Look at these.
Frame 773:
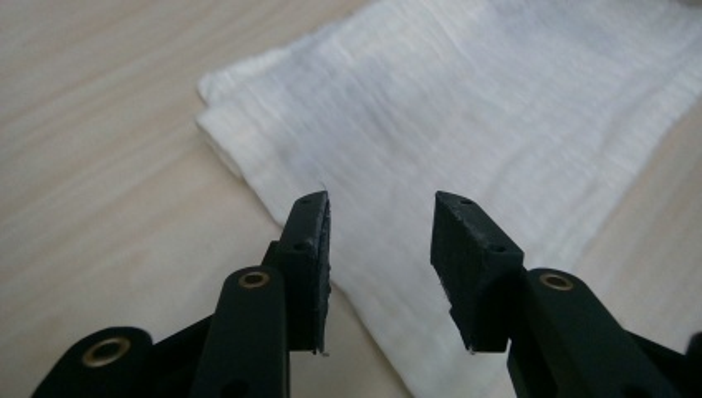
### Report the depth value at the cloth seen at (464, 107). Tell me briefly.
19.6 centimetres.

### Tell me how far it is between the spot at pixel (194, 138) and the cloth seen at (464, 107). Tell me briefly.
About 14.5 centimetres apart.

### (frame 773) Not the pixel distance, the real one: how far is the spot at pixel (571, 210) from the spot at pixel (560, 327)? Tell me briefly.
roughly 13.7 centimetres

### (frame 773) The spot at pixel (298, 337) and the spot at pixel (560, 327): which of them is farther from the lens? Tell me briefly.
The spot at pixel (298, 337) is further.

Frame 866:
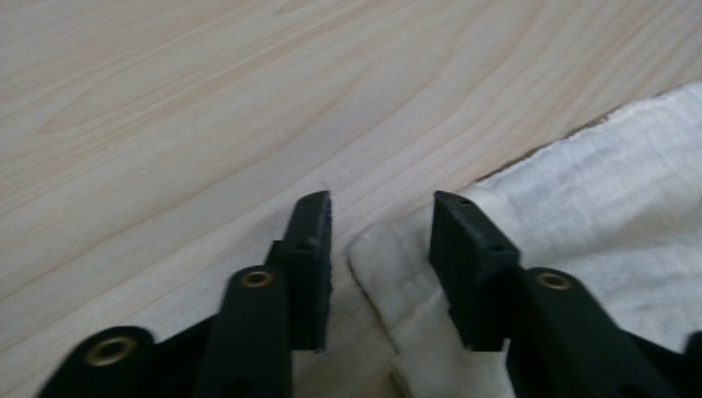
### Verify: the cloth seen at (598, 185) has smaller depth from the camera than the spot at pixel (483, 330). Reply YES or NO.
NO

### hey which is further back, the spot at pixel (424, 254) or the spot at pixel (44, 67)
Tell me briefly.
The spot at pixel (44, 67) is the more distant one.

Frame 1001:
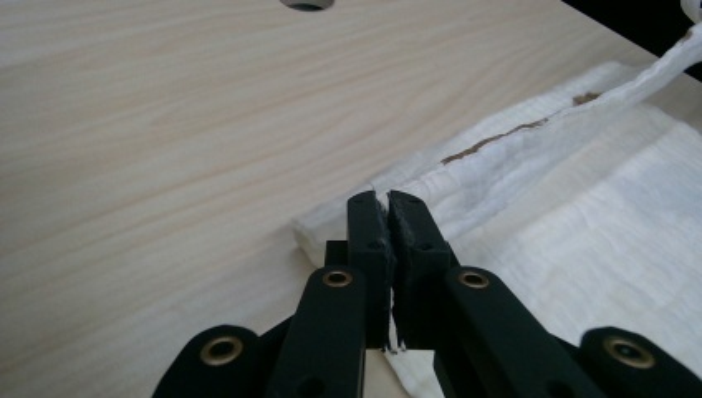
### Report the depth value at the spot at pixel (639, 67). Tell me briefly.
Roughly 31.2 centimetres.

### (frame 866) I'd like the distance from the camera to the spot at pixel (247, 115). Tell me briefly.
Around 13.2 centimetres.

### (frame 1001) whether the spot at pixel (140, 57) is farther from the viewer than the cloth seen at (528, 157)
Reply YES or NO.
YES

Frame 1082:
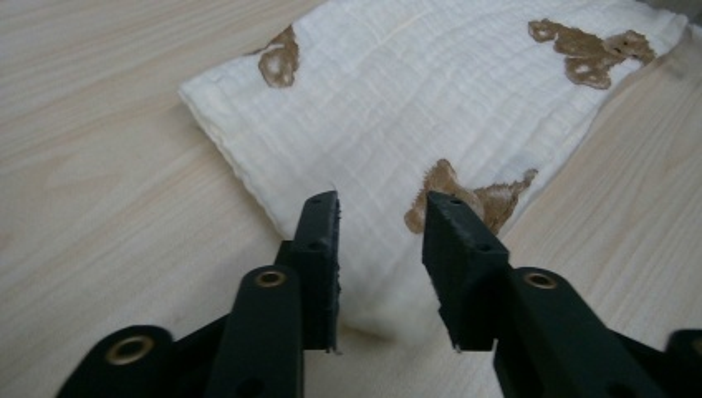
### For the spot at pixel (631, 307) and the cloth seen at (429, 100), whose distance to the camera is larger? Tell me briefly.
It would be the cloth seen at (429, 100).

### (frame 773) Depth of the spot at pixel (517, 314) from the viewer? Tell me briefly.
Roughly 6.9 centimetres.

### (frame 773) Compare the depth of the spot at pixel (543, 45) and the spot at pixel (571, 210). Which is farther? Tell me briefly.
I'd go with the spot at pixel (543, 45).

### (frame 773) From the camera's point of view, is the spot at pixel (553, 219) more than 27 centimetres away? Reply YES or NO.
NO

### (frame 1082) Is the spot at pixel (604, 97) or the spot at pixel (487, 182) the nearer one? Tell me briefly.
The spot at pixel (487, 182), I think.

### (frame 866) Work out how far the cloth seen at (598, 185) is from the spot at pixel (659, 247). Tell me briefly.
Around 3.6 centimetres, point to point.

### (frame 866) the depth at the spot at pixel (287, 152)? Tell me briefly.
Depth: 12.6 centimetres.

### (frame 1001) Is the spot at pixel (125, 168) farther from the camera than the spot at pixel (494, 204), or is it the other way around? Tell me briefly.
The spot at pixel (125, 168) is the more distant one.

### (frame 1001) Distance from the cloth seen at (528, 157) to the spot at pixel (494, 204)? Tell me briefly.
About 3.1 centimetres.

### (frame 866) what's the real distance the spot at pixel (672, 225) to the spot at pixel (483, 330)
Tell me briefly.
Around 9.9 centimetres, point to point.

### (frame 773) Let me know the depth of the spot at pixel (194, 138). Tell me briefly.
Looks like 18.5 centimetres.

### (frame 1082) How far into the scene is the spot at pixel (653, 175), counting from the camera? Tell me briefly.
Approximately 18.9 centimetres.

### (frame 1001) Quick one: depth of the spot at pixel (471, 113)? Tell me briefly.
The camera is 24.7 centimetres from the spot at pixel (471, 113).

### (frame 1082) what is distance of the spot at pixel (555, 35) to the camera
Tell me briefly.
Roughly 23.3 centimetres from the viewpoint.

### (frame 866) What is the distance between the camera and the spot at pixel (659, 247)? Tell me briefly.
The depth is 9.8 centimetres.

